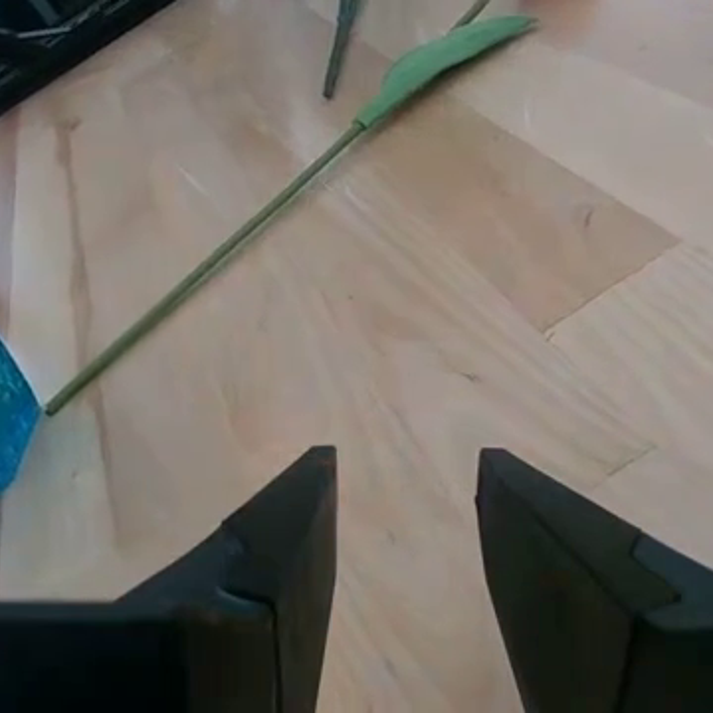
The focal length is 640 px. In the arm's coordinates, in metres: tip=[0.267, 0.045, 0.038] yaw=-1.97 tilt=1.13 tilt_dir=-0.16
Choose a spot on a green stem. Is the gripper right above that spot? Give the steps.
Green stem: pixel (250, 230)
Spot straight below the gripper: (498, 575)
Offset right in the image ≈ -0.083 m
Offset up in the image ≈ 0.168 m
Image right, in the arm's axes = (cos(yaw), sin(yaw)) = (cos(-1.97), sin(-1.97)) = (-0.389, -0.921)
Image up, in the arm's axes = (-sin(yaw), cos(yaw)) = (0.921, -0.389)
Move = offset right × image right + offset up × image up = -0.083 × (-0.389, -0.921) + 0.168 × (0.921, -0.389) = (0.187, 0.011) m
Goal = tip + move = (0.267, 0.045) + (0.187, 0.011) = (0.454, 0.056) m
Length of the move = √(0.187² + 0.011²) = 0.187 m
Lined up (within 0.02 m)? 0.187 ≥ 0.02, so no
